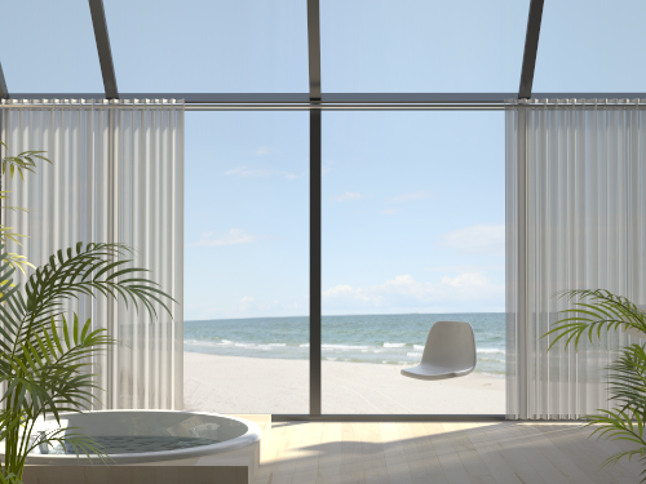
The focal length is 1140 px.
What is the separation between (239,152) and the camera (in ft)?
58.0

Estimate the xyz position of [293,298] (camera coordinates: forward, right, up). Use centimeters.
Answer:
(1775, -45, -88)

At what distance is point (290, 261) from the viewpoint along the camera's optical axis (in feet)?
58.3

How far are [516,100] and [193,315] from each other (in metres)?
10.8

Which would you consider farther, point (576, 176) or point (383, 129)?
point (383, 129)

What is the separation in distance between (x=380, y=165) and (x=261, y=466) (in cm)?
1211

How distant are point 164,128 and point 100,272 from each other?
3626 mm

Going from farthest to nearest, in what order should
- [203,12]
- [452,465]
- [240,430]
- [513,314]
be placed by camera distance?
1. [203,12]
2. [513,314]
3. [240,430]
4. [452,465]

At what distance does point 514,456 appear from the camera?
6.24 m

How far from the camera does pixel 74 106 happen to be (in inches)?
292

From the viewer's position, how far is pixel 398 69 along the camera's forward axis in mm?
17773

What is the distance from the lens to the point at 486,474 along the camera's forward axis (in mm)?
5752

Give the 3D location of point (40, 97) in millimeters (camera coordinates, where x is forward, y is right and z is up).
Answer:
(7563, -1865, 957)

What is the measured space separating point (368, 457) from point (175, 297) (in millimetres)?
1910

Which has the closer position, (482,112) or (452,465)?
(452,465)

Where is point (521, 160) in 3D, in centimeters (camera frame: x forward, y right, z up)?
(739, 129, 53)

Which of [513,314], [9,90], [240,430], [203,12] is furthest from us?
[203,12]

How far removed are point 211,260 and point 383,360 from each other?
3.08 m

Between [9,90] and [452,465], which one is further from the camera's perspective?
[9,90]

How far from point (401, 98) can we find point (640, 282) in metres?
1.96

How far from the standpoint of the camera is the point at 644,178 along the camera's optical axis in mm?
7370

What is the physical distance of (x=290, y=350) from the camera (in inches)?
698

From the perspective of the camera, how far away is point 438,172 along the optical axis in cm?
1770
